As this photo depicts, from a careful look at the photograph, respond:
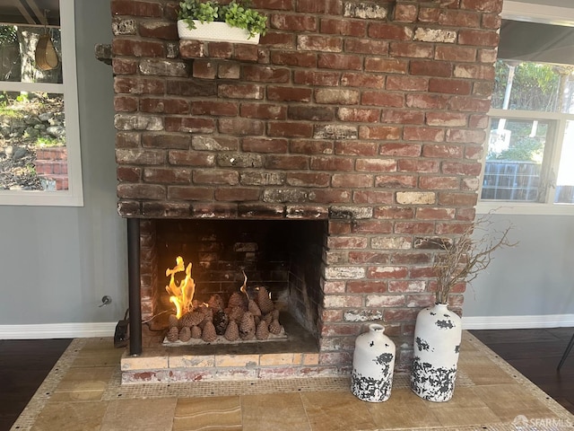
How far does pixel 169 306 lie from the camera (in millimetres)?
2531

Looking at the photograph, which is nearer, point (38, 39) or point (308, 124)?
point (308, 124)

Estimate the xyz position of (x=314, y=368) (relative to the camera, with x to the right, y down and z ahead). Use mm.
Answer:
(142, 793, 2113)

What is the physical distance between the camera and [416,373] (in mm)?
1995

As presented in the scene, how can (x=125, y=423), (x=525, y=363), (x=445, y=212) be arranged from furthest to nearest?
(x=525, y=363) → (x=445, y=212) → (x=125, y=423)

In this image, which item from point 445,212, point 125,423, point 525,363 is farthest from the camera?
point 525,363

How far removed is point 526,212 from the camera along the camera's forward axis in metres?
2.81

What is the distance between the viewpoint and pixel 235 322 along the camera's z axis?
88.5 inches

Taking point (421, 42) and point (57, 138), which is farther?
point (57, 138)

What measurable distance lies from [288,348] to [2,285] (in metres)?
1.79

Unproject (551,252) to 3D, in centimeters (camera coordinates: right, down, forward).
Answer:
(188, 27, 290)

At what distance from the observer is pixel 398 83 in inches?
75.0

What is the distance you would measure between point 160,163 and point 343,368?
138 cm

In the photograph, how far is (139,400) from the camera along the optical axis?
74.4 inches

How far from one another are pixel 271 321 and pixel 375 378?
66 centimetres

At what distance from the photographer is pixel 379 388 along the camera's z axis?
1.92m

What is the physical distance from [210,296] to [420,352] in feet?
4.33

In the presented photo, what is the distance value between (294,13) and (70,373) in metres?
2.08

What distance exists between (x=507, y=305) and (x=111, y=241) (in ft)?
8.95

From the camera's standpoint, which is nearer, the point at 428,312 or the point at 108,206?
the point at 428,312

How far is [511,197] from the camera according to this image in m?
2.88

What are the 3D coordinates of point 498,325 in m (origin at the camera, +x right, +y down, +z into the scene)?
(1.51, 0.79, 2.92)

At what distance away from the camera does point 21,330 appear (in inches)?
98.7
